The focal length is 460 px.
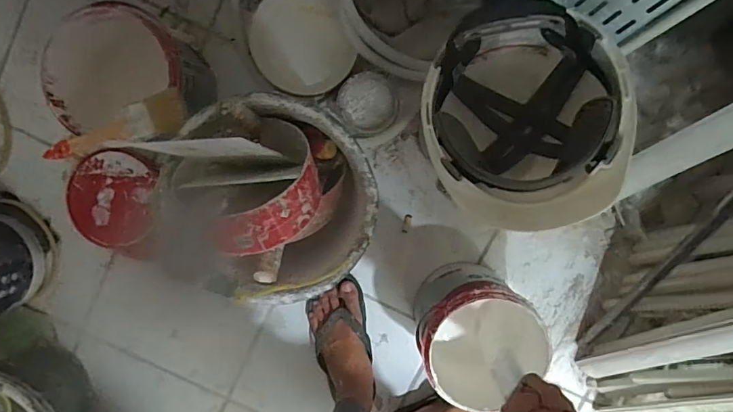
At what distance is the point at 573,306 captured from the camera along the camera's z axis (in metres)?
0.837

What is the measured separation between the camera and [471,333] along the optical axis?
0.800 meters

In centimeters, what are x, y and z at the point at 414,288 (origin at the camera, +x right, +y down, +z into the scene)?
(8.7, 15.1, 83.3)

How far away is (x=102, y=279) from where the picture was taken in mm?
836

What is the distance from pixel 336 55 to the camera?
804 millimetres

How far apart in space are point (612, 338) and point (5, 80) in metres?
1.184

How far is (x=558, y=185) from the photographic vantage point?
464mm

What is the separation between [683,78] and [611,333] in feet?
1.492

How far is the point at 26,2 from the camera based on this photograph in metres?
0.775

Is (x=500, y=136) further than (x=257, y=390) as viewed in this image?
No

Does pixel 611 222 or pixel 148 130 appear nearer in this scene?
pixel 148 130

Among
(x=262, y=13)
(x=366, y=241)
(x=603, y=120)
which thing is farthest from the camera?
(x=262, y=13)

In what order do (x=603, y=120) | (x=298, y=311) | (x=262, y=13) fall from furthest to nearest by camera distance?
1. (x=298, y=311)
2. (x=262, y=13)
3. (x=603, y=120)

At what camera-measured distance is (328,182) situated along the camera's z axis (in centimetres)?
66.3

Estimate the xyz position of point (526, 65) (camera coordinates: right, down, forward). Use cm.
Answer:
(20.7, -18.2, 59.2)

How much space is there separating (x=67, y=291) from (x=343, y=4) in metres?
0.720

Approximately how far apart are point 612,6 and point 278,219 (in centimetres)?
53.3

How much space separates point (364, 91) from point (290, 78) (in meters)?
0.155

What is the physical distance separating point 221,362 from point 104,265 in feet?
0.920

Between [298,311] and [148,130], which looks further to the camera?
[298,311]

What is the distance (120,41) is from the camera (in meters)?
0.664

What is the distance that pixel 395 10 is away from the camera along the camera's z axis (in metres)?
0.738

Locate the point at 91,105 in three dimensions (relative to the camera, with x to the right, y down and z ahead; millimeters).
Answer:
(-413, -150, 675)
